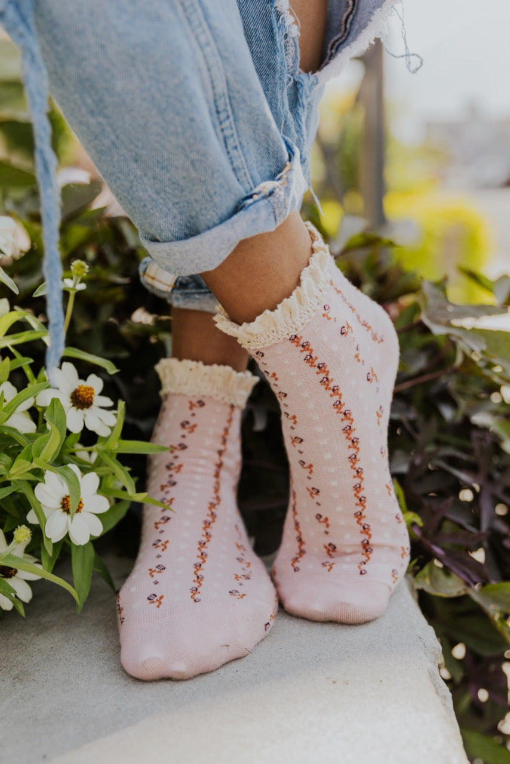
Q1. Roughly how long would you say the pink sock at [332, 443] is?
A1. About 0.278 meters.

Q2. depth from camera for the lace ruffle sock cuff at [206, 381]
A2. About 0.794 meters.

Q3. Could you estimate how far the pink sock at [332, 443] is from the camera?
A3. About 0.707 meters.

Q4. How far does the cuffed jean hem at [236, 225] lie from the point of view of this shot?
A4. About 0.606 meters.

